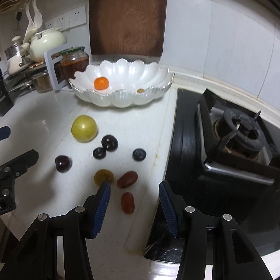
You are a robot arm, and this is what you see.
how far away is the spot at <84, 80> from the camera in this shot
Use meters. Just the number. 0.36
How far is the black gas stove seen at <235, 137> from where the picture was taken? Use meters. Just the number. 0.19
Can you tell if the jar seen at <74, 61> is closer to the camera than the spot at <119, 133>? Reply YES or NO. NO
